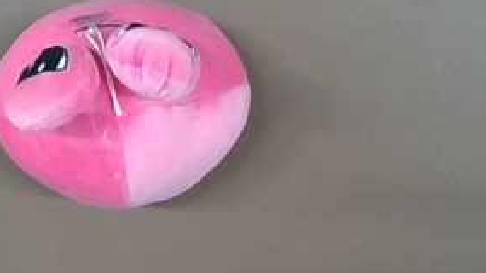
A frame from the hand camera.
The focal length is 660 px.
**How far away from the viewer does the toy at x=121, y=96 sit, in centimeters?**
40.4 cm

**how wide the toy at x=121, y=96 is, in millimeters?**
163 mm

